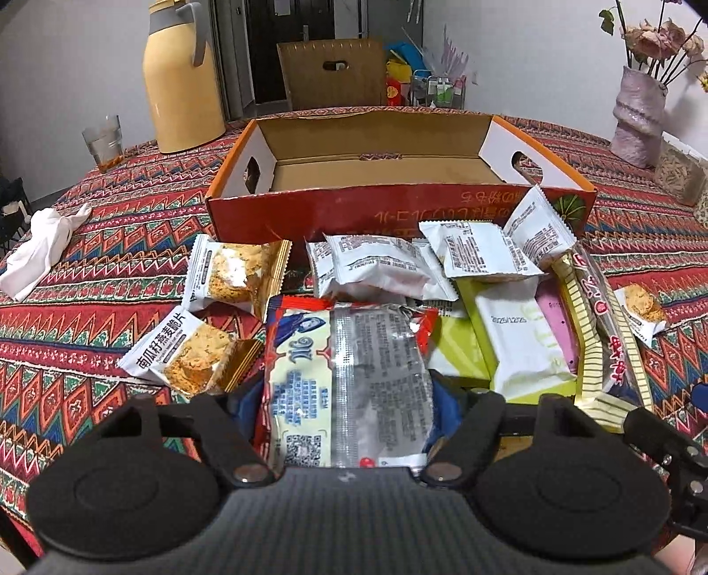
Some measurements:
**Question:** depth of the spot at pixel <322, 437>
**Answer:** I'd say 4.3in.

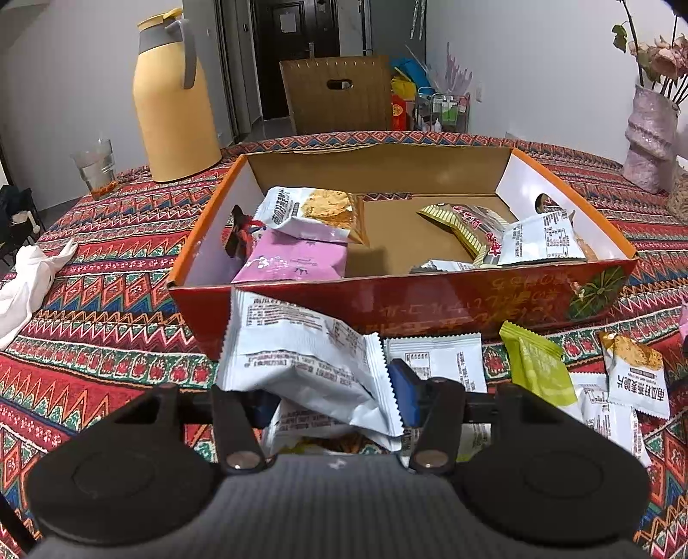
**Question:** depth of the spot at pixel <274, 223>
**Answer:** I'd say 8.0in.

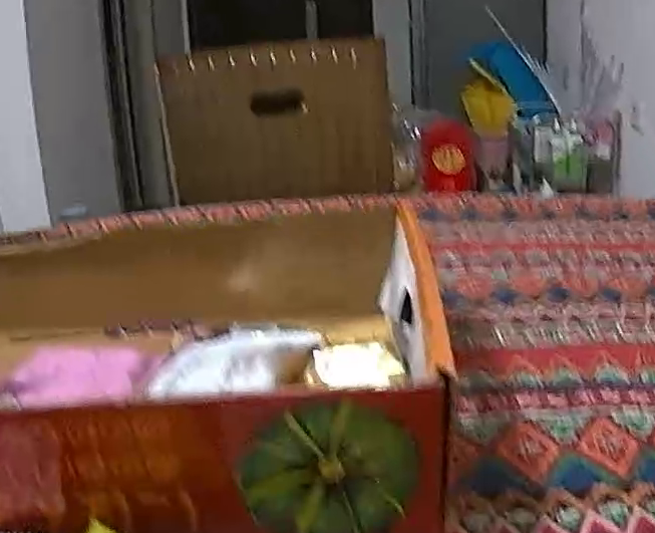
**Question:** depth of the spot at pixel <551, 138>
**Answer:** I'd say 77.6in.

